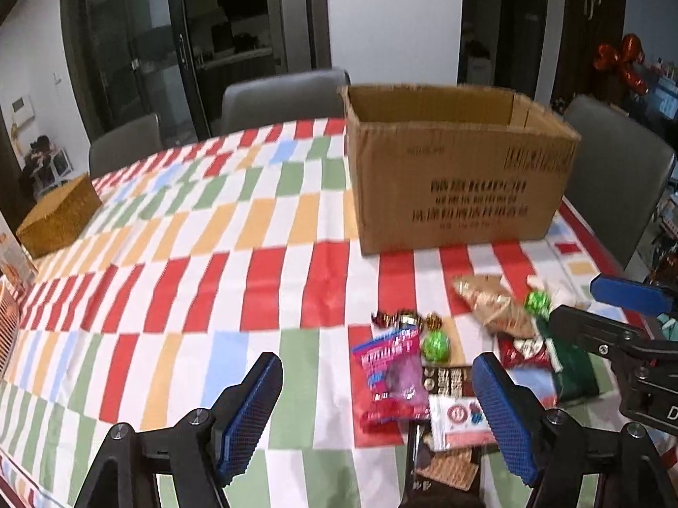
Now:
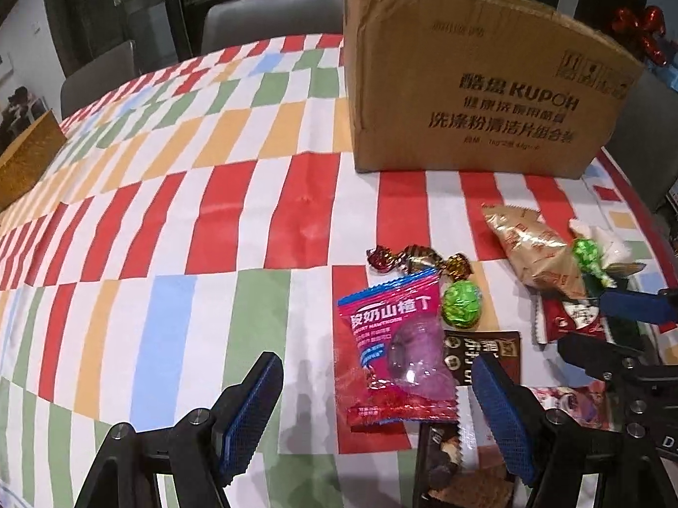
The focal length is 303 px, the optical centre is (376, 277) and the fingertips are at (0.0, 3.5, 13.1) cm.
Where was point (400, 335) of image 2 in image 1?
[393, 368]
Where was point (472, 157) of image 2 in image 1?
[447, 238]
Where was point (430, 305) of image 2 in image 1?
[413, 347]
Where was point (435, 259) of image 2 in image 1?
[417, 318]
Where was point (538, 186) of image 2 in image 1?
[503, 252]
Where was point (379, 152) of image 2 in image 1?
[377, 241]
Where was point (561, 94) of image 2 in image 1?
[510, 181]
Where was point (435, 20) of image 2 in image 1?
[408, 147]
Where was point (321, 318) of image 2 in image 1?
[341, 360]
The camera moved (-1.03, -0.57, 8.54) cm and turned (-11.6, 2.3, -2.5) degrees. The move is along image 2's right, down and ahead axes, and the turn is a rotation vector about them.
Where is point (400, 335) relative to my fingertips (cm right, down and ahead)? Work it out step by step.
In image 1: (393, 368)
Lens distortion: too large to triangulate
Depth ≈ 14.2 cm
Right of the camera = (x − centre x) × depth ÷ focal length = (400 − 376) × 14.2 ÷ 303 = 1.1 cm
Down from the camera = (y − centre y) × depth ÷ focal length = (335 − 277) × 14.2 ÷ 303 = 2.7 cm
From the fingertips = (right, down, depth) − fingertips = (1.1, 2.7, 14.2) − (0.0, 3.5, 13.1) = (1.1, -0.8, 1.1) cm
Between the fingers? maybe
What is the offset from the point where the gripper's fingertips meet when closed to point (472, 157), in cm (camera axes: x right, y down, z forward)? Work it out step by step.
In image 1: (447, 238)
Lens distortion: too large to triangulate
Depth ≈ 22.6 cm
Right of the camera ≈ 7.8 cm
Down from the camera ≈ -9.8 cm
From the fingertips = (right, down, depth) − fingertips = (7.8, -9.8, 22.6) − (0.0, 3.5, 13.1) = (7.8, -13.3, 9.5) cm
Between the fingers? no
